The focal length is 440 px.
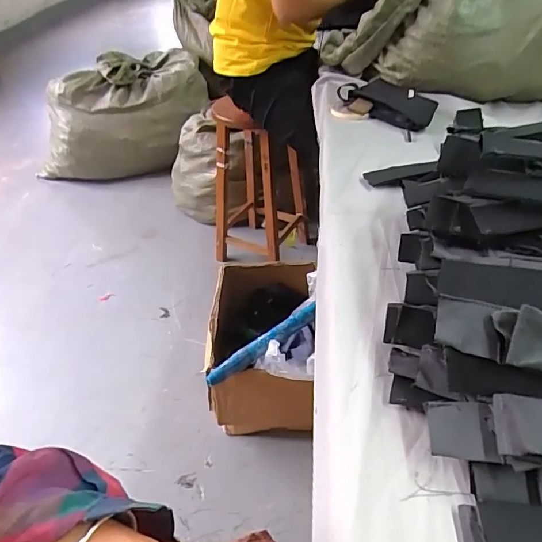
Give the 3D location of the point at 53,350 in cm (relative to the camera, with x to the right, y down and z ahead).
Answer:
(-71.8, 26.4, 145.7)

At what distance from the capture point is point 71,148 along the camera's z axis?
2361 mm

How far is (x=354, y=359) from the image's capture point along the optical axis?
1.439 feet

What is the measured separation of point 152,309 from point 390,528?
1.345 m

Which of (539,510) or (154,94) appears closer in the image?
(539,510)

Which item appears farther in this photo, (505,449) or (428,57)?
(428,57)

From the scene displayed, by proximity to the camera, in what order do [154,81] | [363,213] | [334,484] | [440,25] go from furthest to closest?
[154,81]
[440,25]
[363,213]
[334,484]

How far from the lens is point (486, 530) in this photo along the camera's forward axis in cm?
30.3

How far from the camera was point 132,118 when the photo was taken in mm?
2234

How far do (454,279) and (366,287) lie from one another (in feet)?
0.437

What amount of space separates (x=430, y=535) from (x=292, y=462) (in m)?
0.842

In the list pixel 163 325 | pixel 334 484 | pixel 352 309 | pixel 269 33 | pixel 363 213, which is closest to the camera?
pixel 334 484

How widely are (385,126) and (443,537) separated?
762mm

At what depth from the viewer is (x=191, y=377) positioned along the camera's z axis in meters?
1.310

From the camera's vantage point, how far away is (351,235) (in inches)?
23.85

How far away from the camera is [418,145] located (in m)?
0.815

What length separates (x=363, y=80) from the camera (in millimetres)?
1056

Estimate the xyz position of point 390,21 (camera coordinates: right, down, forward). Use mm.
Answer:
(250, -520, 927)

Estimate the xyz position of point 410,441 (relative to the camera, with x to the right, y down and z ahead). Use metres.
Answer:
(0.118, 0.144, 0.370)

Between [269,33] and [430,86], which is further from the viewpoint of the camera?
[269,33]

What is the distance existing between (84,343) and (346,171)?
43.01 inches

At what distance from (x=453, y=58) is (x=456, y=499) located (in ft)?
2.759

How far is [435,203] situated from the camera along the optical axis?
44.9 cm
